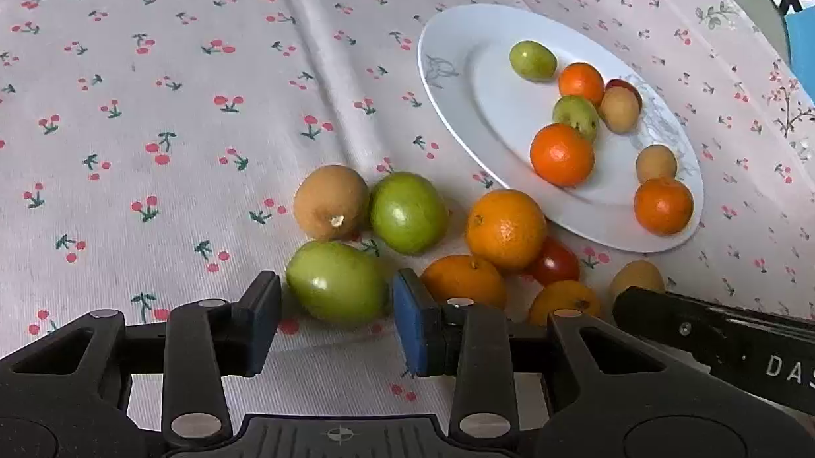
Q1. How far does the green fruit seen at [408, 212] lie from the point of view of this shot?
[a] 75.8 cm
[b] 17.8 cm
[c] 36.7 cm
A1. [b]

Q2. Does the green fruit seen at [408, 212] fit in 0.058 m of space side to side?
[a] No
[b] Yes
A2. [b]

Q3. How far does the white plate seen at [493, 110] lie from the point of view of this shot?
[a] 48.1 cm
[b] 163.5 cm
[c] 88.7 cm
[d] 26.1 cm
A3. [d]

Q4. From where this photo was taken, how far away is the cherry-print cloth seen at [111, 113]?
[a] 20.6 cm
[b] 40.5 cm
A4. [a]

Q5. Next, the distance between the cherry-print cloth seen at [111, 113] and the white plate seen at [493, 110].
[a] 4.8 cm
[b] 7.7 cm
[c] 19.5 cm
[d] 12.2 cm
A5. [c]

